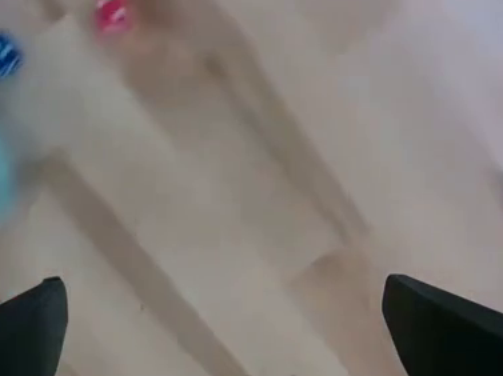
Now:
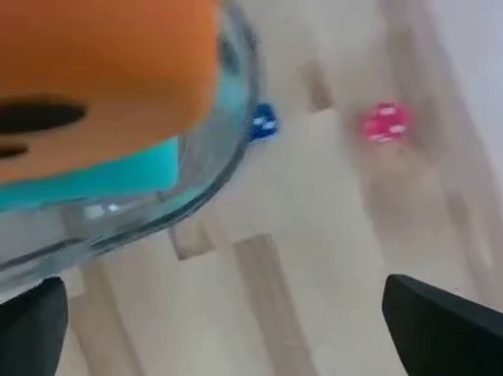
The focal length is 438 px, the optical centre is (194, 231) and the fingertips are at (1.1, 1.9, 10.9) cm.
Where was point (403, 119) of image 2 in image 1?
[124, 0]
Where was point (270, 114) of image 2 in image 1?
[2, 39]
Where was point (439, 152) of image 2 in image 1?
[175, 21]
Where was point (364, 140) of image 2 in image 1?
[102, 33]
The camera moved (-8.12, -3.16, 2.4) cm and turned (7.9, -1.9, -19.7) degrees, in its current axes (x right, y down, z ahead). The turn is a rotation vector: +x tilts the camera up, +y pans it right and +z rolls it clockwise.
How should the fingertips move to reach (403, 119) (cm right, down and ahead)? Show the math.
Match in image 1: (124, 0)
Lens distortion: small
Without the rotation = (124, 0) rotated by (-7.9, 1.9, 19.7) degrees = (209, 65)
Shift in x = 209 - 403 = -194 px
Pixels from centre = 209 - 194 = 15 px
Depth = (focal length * move right - pixels from centre * move ahead) / shift = (438 * (-8.12) - 15 * 2.4) / (-194) = (-3556.56 - 36) / (-194) = -3592.56 / (-194) = 18.5 cm
Right of the camera = (x - centre x) * depth / focal length = (403 - 194) * 18.5 / 438 = 8.8 cm
Down from the camera = (y - centre y) * depth / focal length = (119 - 231) * 18.5 / 438 = -4.7 cm
From the fingertips = (right, down, depth) - fingertips = (8.8, -4.7, 18.5) - (1.1, 1.9, 10.9) = (7.7, -6.6, 7.6) cm
Between the fingers? no
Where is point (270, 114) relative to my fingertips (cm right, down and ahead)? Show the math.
Match in image 1: (2, 39)
Lens distortion: small
Without the rotation = (2, 39) rotated by (-7.9, 1.9, 19.7) degrees = (90, 61)
Shift in x = 90 - 270 = -180 px
Pixels from centre = 90 - 194 = -104 px
Depth = (focal length * move right - pixels from centre * move ahead) / shift = (438 * (-8.12) - (-104) * 2.4) / (-180) = (-3556.56 - (-249.6)) / (-180) = -3306.96 / (-180) = 18.4 cm
Right of the camera = (x - centre x) * depth / focal length = (270 - 194) * 18.4 / 438 = 3.2 cm
Down from the camera = (y - centre y) * depth / focal length = (114 - 231) * 18.4 / 438 = -4.9 cm
From the fingertips = (right, down, depth) - fingertips = (3.2, -4.9, 18.4) - (1.1, 1.9, 10.9) = (2.1, -6.8, 7.5) cm
Between the fingers? no
